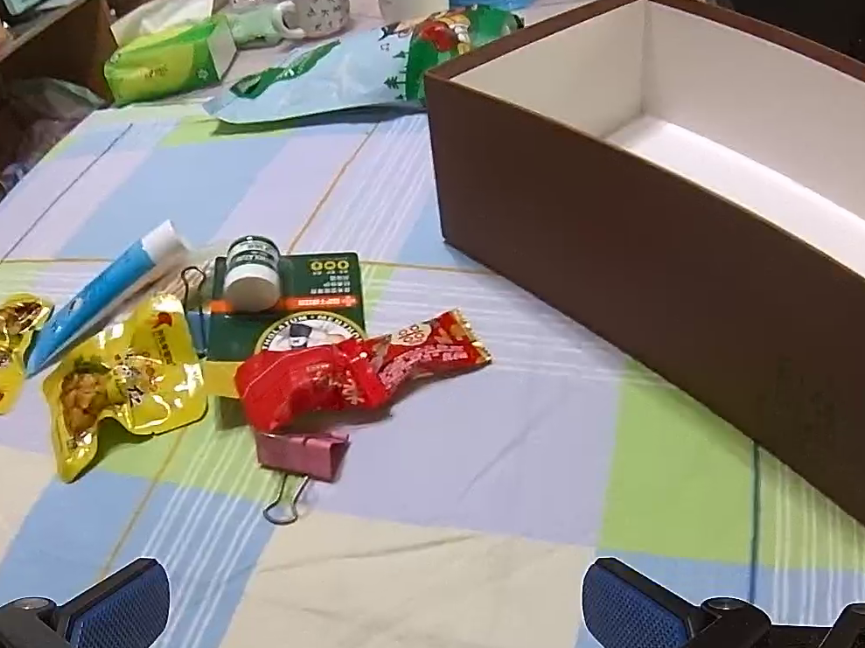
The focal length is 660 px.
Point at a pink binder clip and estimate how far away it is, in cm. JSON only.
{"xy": [310, 455], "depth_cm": 31.3}
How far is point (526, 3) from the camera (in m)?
0.683
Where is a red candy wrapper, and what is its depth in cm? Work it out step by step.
Pixel: (359, 372)
Edge pixels: (242, 397), (479, 342)
Size in pixels = √((479 − 242)² + (397 − 342)²) = 243 px
Real size ≈ 13.0 cm
Depth = focal length × real size ÷ size in pixels = 660 × 13.0 ÷ 243 = 35.3 cm
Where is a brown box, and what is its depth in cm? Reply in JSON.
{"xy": [753, 273], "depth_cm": 23.2}
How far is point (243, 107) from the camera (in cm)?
56.6
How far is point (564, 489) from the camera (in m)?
0.293
